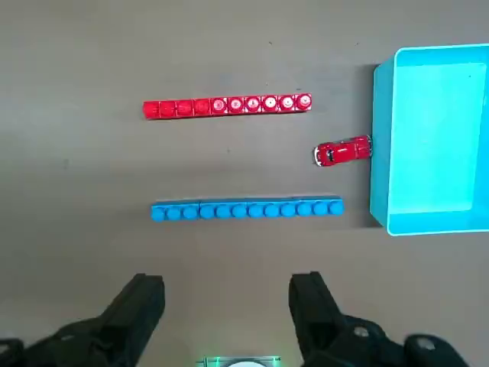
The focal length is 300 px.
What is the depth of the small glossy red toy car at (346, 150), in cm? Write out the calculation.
Physical span: about 11.1 cm
Opposite edges: (313, 157), (370, 146)
Span in pixels = sqrt((370 - 313)^2 + (157 - 146)^2) = 58 px
Distance from the camera = focal length * physical span / span in pixels = 300 * 11.1 / 58 = 57.4 cm
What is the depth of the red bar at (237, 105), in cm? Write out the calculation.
Physical span: about 30.3 cm
Opposite edges: (143, 110), (311, 102)
Span in pixels = sqrt((311 - 143)^2 + (110 - 102)^2) = 168 px
Distance from the camera = focal length * physical span / span in pixels = 300 * 30.3 / 168 = 54.1 cm
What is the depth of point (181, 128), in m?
0.590
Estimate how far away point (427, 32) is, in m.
0.557
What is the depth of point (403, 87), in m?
0.575
